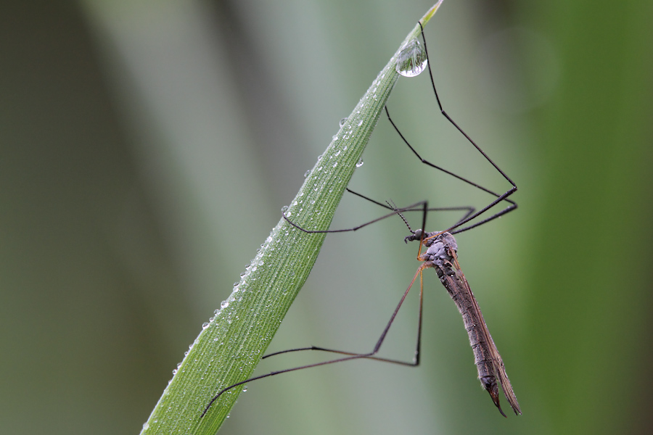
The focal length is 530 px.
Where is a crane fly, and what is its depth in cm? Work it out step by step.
Pixel: (444, 268)
Endpoints: (415, 364), (421, 25)
Apparent size = √((421 - 415)² + (364 - 25)²) = 339 px
Real size ≈ 3.1 cm
Depth = focal length · real size / apparent size = 530 · 3.1 / 339 = 4.8 cm
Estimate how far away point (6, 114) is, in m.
0.05
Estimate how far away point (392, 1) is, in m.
0.05
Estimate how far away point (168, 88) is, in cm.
5.0
